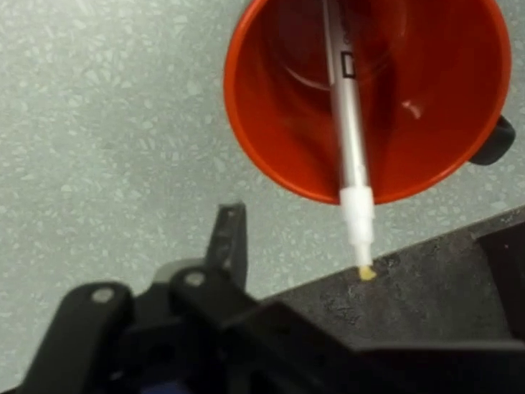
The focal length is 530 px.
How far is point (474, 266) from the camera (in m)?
1.336
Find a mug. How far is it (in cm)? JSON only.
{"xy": [450, 77], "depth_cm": 19.5}
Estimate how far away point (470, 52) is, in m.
0.179
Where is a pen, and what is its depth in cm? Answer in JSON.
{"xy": [348, 113], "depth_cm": 18.5}
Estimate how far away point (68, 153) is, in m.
0.271
